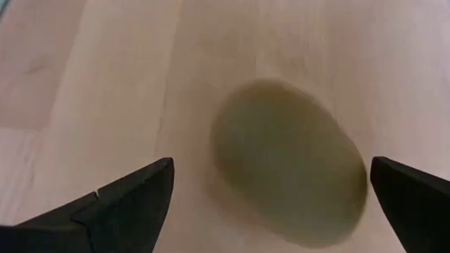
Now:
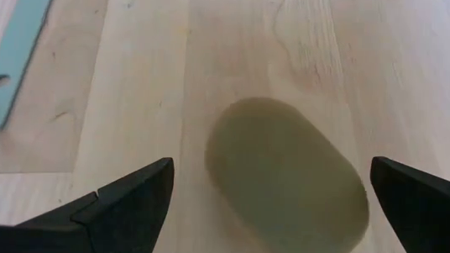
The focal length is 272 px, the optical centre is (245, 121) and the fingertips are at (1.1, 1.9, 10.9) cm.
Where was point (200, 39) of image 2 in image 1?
[193, 15]
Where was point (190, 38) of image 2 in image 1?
[183, 12]
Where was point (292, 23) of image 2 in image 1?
[286, 14]
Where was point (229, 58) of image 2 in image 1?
[220, 36]
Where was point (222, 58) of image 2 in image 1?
[214, 35]
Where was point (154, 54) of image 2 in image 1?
[144, 22]
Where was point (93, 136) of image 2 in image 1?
[70, 97]
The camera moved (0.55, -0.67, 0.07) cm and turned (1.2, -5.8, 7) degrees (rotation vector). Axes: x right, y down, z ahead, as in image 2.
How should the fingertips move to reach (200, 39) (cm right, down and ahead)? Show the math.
Same point in image 1: (193, 15)
Lens distortion: small
Without the rotation = (193, 15) rotated by (-1.2, 5.8, -7) degrees = (209, 28)
Shift in y = 28 - 39 = -11 px
Pixels from centre = 28 - 121 = -93 px
Depth = (focal length * move down - pixels from centre * move ahead) / shift = (272 * (-0.67) - (-93) * 0.07) / (-11) = (-182.24 - (-6.51)) / (-11) = -175.73 / (-11) = 16.0 cm
Right of the camera = (x - centre x) * depth / focal length = (200 - 245) * 16.0 / 272 = -2.6 cm
Down from the camera = (y - centre y) * depth / focal length = (39 - 121) * 16.0 / 272 = -4.8 cm
Offset = (right, down, depth) - fingertips = (-2.6, -4.8, 16.0) - (1.1, 1.9, 10.9) = (-3.7, -6.7, 5.1) cm
Between the fingers? no
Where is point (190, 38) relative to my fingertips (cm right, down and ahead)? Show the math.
Same point in image 1: (183, 12)
Lens distortion: small, but the shift is too small to rely on once the turn is undone
Depth ~ 16.2 cm
Right of the camera = (x - centre x) * depth / focal length = (190 - 245) * 16.2 / 272 = -3.3 cm
Down from the camera = (y - centre y) * depth / focal length = (38 - 121) * 16.2 / 272 = -4.9 cm
Offset = (right, down, depth) - fingertips = (-3.3, -4.9, 16.2) - (1.1, 1.9, 10.9) = (-4.4, -6.8, 5.3) cm
Between the fingers? no
